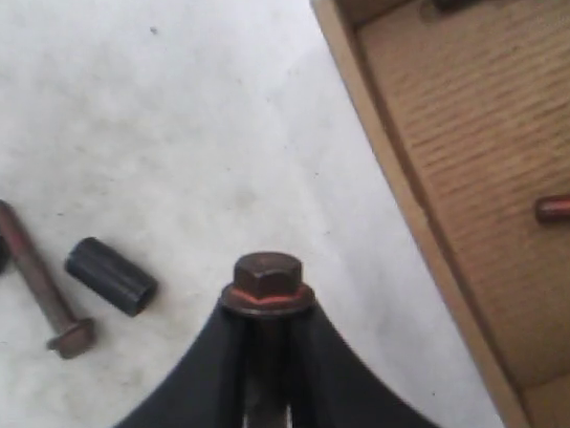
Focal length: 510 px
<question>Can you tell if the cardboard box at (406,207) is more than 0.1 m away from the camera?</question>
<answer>yes</answer>
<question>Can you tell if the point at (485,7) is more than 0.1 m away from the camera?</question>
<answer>yes</answer>
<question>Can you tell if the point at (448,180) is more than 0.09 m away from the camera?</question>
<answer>yes</answer>
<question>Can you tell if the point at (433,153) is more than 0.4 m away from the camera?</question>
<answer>no</answer>
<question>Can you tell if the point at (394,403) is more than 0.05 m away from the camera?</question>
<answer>yes</answer>
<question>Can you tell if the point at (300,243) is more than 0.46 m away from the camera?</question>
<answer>no</answer>
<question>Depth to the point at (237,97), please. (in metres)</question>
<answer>0.204</answer>
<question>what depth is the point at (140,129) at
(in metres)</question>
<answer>0.211</answer>
